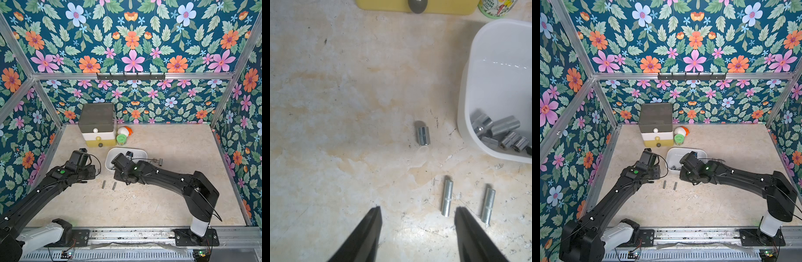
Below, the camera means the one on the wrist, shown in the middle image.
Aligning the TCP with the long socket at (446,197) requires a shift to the right.
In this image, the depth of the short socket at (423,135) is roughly 21cm.
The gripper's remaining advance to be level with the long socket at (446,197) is 9cm.
